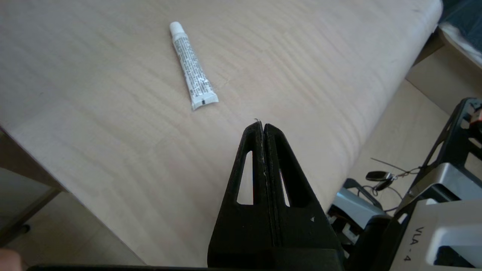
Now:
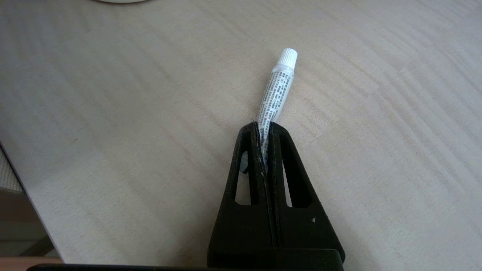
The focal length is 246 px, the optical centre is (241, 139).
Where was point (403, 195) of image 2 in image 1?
[290, 114]
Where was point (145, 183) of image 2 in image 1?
[106, 118]
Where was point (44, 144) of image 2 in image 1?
[15, 97]
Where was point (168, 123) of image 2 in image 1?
[117, 77]
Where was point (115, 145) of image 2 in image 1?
[77, 94]
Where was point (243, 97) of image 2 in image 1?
[172, 56]
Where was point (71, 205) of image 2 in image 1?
[50, 137]
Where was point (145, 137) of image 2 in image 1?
[100, 88]
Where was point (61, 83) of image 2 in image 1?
[16, 50]
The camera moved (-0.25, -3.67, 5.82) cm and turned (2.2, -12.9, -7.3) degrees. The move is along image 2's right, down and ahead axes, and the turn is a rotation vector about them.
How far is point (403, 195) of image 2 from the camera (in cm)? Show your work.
Same point in image 1: (290, 114)
Lens distortion: small
Without the rotation = (290, 114) rotated by (-2.2, 12.9, 7.3) degrees = (353, 133)
Parallax in y = 133 - 195 = -62 px
Pixels from centre = 133 - 139 = -6 px
Depth = (focal length * move down - pixels from centre * move ahead) / parallax = (246 * (-3.67) - (-6) * 5.82) / (-62) = (-902.82 - (-34.92)) / (-62) = -867.9 / (-62) = 14.0 cm
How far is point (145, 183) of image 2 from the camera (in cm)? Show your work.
Same point in image 1: (106, 118)
Lens distortion: small
Without the rotation = (106, 118) rotated by (-2.2, 12.9, 7.3) degrees = (174, 117)
Parallax in y = 117 - 183 = -66 px
Pixels from centre = 117 - 139 = -22 px
Depth = (focal length * move down - pixels from centre * move ahead) / parallax = (246 * (-3.67) - (-22) * 5.82) / (-66) = (-902.82 - (-128.04)) / (-66) = -774.78 / (-66) = 11.7 cm
